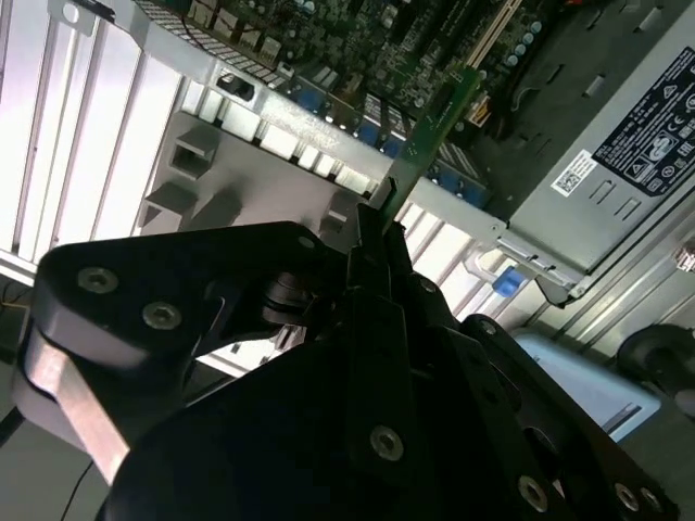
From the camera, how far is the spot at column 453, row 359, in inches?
~3.5 in.

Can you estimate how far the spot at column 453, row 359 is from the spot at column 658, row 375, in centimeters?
~52.0 cm.

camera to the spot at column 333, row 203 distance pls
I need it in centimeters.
~40.9 cm.

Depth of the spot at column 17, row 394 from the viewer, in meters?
~0.082 m.

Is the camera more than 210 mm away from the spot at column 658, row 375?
Yes.

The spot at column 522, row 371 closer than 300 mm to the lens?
Yes.

